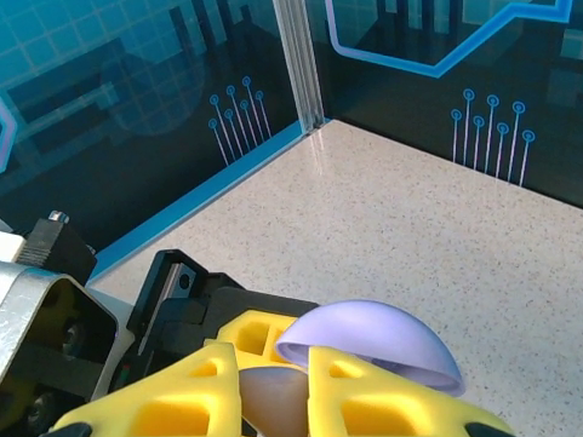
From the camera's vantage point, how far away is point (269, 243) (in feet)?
2.363

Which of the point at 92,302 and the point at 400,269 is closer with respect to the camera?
the point at 92,302

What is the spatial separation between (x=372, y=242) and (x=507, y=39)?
31.6 centimetres

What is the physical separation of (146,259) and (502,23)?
60.2cm

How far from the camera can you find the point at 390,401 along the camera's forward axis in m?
0.073

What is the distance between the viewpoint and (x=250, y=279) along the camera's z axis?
675 millimetres

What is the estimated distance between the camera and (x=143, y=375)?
0.152 meters

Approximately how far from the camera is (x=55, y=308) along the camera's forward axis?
114 millimetres

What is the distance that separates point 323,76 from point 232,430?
90.3cm

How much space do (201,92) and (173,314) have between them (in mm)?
698

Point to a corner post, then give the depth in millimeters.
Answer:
[291,10], 830 millimeters

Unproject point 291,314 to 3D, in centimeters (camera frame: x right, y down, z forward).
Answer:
(0.0, 3.0, 15.3)

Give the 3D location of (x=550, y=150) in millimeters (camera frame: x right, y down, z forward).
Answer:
(347, -91, 646)

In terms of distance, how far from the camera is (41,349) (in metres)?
0.112

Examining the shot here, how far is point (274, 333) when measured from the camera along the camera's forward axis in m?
0.151

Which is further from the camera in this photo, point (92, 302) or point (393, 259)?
point (393, 259)

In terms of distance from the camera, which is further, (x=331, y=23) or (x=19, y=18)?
(x=331, y=23)

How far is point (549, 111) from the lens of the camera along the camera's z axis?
616 mm
